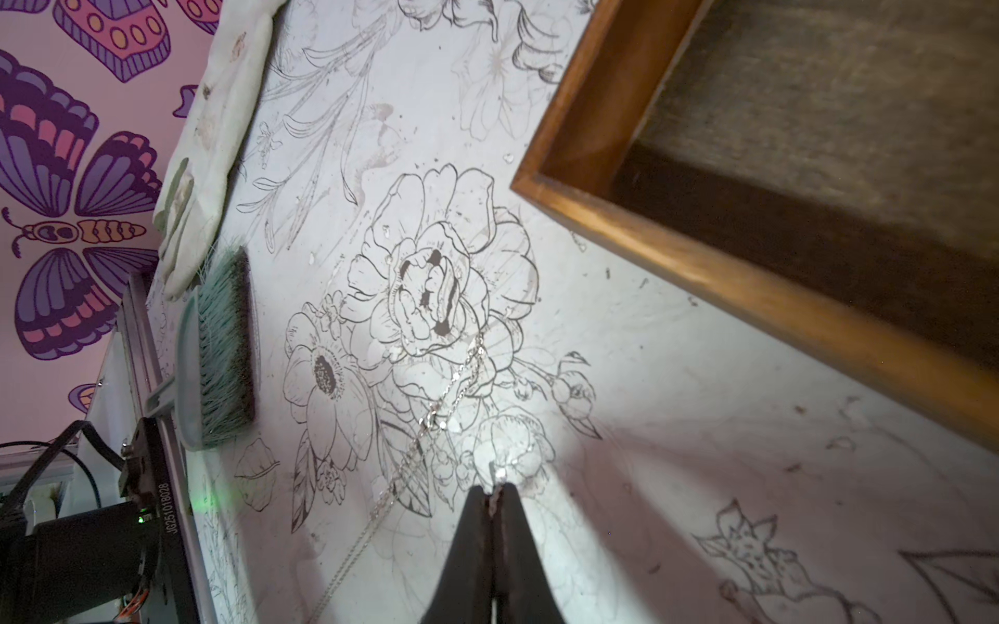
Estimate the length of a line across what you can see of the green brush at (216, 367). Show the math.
Real size ≈ 12.6 cm
Endpoints: (184, 446), (248, 291)
Size in the image = √((248 - 184)² + (446 - 291)²) = 168 px
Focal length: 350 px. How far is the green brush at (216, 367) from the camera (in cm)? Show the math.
Depth = focal length · real size / size in the image = 350 · 12.6 / 168 = 26.2 cm
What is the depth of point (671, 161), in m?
0.099
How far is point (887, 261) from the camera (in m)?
0.074
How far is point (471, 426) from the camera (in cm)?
13.3
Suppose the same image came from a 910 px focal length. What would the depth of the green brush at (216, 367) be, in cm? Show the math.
Depth = focal length · real size / size in the image = 910 · 12.6 / 168 = 68.2 cm
